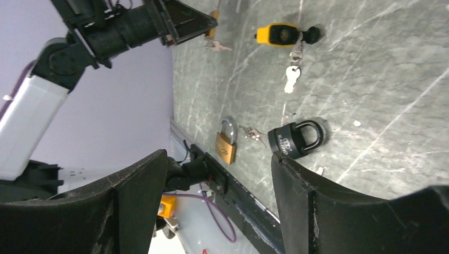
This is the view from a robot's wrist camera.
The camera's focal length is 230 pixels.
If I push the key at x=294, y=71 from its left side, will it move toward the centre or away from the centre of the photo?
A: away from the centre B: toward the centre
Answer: A
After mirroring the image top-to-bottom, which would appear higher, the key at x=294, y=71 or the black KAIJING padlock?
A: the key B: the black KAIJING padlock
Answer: B
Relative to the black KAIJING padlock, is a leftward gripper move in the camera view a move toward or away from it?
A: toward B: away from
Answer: B
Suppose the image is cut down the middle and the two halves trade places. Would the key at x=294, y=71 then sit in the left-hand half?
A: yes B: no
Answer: A
